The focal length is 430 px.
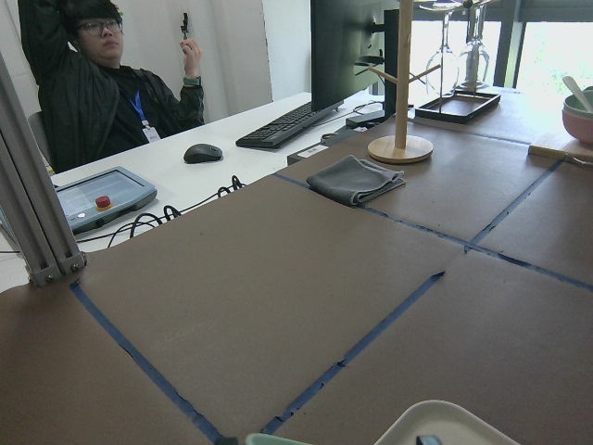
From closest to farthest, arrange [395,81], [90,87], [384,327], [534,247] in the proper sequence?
[384,327]
[534,247]
[395,81]
[90,87]

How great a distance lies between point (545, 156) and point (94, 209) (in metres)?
0.893

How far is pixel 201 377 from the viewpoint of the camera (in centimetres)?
41.7

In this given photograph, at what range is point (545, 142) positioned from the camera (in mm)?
813

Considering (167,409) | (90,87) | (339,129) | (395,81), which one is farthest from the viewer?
(90,87)

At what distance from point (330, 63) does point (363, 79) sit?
19.0 cm

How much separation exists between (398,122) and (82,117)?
3.316 ft

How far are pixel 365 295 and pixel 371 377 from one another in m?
0.117

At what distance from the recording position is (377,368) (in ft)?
1.345

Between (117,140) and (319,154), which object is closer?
(319,154)

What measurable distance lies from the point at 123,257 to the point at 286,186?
0.981 feet

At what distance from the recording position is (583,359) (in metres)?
0.399

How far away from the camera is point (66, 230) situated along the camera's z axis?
0.556 meters

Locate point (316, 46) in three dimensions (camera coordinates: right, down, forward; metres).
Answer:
(0.042, -0.386, 0.935)

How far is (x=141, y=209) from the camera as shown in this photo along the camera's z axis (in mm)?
953

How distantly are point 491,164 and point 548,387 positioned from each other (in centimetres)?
49.4

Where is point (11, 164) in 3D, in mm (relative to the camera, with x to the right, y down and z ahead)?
(-322, -68, 485)

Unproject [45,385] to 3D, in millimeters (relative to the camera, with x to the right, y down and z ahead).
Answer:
(-248, 158, 423)

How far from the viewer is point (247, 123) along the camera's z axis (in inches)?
56.35

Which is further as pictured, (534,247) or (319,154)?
(319,154)

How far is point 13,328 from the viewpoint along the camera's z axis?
19.67 inches

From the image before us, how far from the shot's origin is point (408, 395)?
38.1 centimetres

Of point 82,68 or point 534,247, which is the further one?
point 82,68
